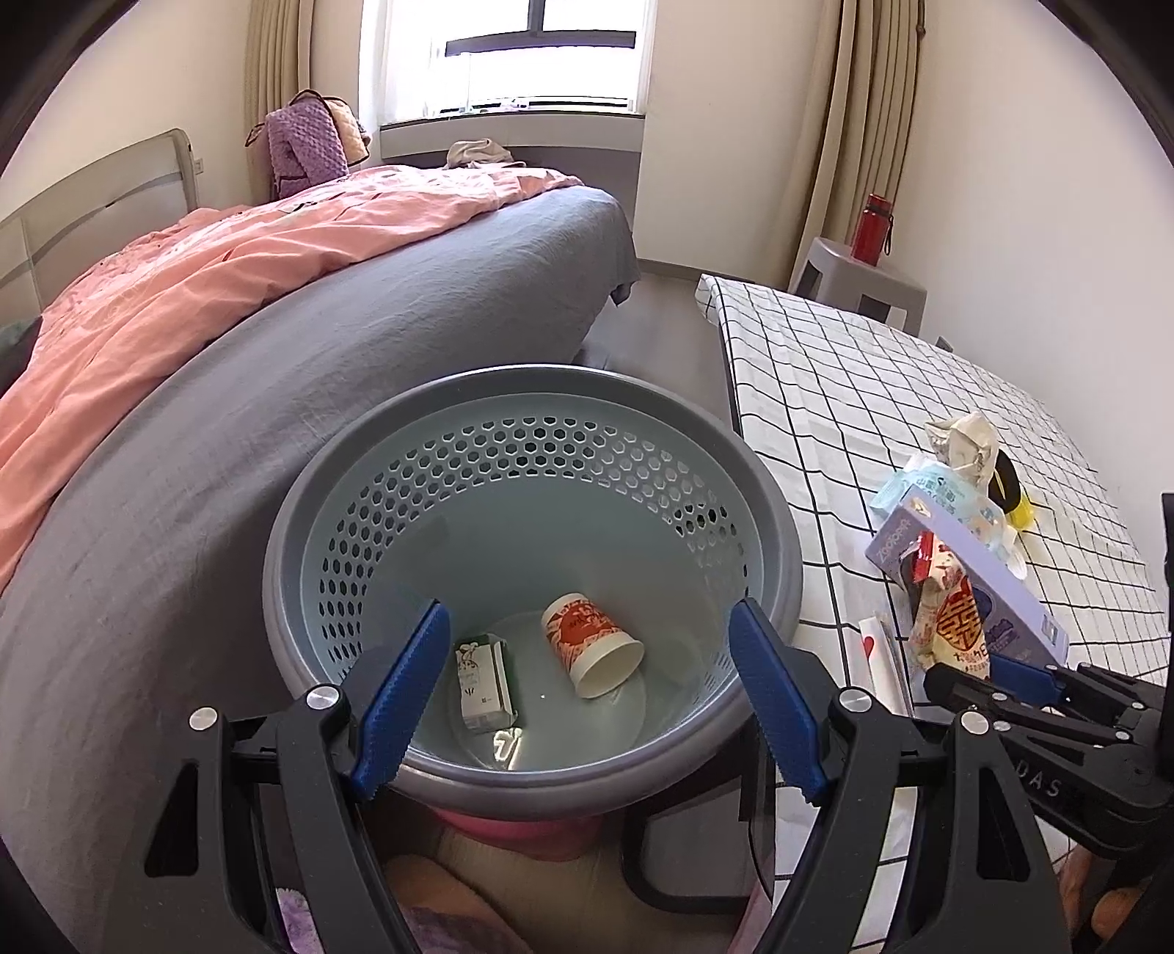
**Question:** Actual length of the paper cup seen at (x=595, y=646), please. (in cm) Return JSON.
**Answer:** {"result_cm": 9.7}

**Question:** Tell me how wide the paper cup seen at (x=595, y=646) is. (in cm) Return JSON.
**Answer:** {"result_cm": 5.9}

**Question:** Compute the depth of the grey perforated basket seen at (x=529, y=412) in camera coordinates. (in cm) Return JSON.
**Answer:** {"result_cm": 31.0}

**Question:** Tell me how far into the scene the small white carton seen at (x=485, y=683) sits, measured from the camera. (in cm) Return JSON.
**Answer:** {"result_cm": 37.1}

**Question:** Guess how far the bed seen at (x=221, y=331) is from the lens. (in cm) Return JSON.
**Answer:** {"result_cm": 28.6}

